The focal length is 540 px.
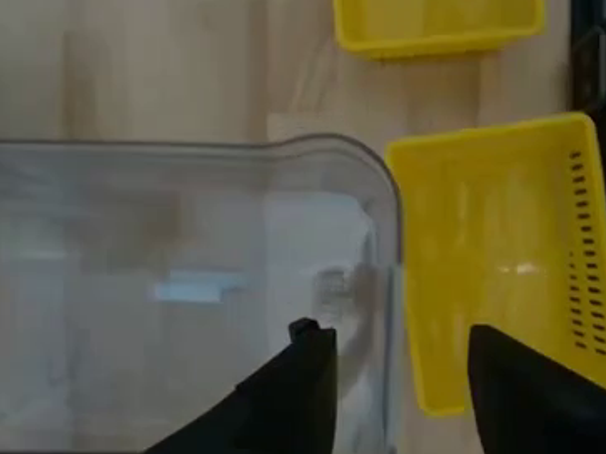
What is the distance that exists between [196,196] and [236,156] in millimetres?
39

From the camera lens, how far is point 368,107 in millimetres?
372

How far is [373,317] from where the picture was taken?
1.187ft

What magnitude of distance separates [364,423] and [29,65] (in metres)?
0.341

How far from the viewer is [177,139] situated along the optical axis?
0.388 m

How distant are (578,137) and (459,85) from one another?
90mm

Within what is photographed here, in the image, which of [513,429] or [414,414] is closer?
[513,429]

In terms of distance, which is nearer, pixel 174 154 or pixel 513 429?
pixel 513 429

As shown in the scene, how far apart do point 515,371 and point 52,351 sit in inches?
14.92

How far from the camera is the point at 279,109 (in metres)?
0.380

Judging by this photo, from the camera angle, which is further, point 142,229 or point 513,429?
point 142,229

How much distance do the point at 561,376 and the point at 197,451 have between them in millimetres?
54

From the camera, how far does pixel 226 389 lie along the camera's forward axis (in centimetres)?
37.4

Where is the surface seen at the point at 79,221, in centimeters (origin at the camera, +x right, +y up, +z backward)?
(-15.4, 0.3, -39.4)

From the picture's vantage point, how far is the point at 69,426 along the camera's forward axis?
0.385 meters

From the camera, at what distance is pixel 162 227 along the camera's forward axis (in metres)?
0.386

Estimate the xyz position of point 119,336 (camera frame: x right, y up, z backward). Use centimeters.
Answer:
(-12.6, -7.6, -38.6)

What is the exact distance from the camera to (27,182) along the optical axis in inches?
15.71

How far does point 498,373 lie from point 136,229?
33.8 cm

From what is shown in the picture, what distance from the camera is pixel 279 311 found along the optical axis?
14.62 inches

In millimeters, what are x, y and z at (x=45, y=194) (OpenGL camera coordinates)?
(-177, 22, -397)
